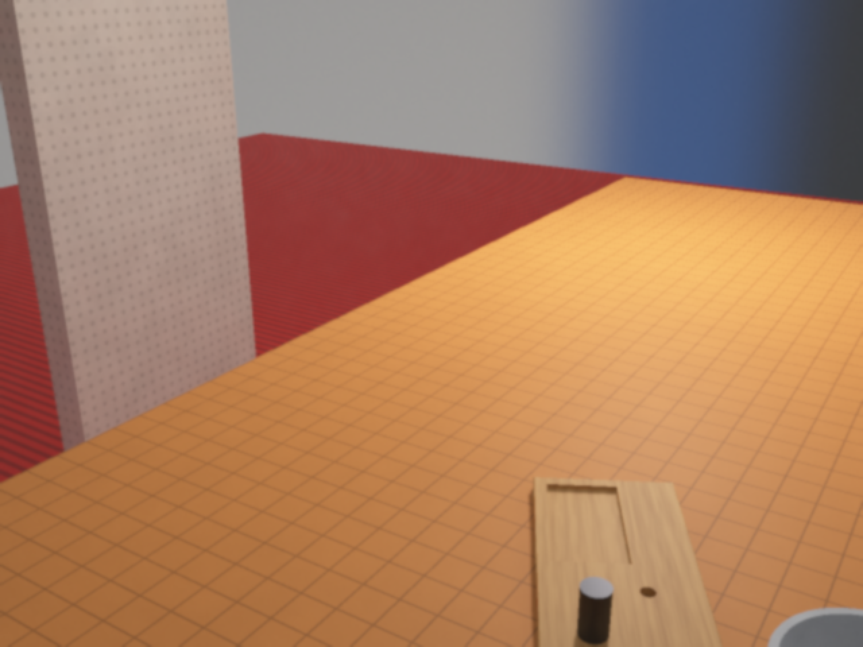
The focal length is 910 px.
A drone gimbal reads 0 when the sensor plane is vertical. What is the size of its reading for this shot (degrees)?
21
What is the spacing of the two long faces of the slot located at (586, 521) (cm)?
5
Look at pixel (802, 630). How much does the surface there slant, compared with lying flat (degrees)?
85
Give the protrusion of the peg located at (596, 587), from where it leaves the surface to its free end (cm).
3
